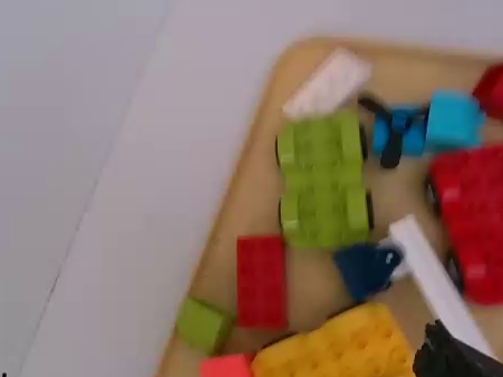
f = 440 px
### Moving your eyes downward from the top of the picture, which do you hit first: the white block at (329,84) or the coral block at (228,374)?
the white block

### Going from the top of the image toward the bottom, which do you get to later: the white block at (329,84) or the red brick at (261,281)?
the red brick

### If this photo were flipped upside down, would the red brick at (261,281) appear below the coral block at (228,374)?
yes

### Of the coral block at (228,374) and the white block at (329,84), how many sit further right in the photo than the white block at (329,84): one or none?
none

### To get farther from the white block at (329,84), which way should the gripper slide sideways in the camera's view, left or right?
left

